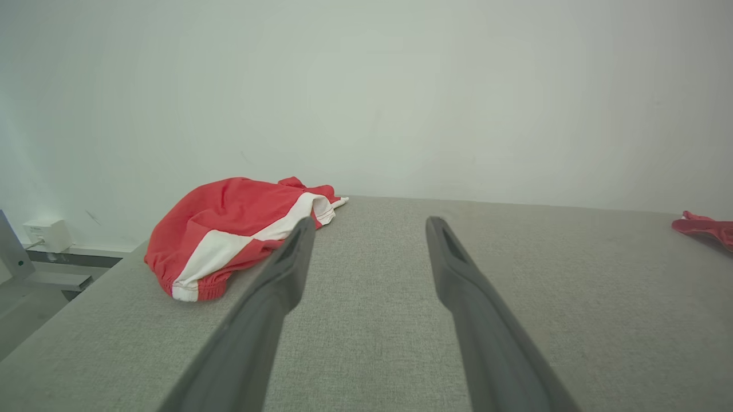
Q: Is the point at (85, 356) further away from the camera than the point at (661, 180)?
A: no
Q: Is the point at (567, 130) or the point at (233, 290) the nearer one?
A: the point at (233, 290)
Q: Tell which is farther away: the point at (82, 319) or the point at (542, 147).
A: the point at (542, 147)
Q: How far does the point at (236, 186) lie from the point of view of this shot in cm? Round it.
A: about 39cm
Q: In the actual world, the point at (85, 356) is how far from the point at (82, 319) in cm? Round it.
A: about 6cm
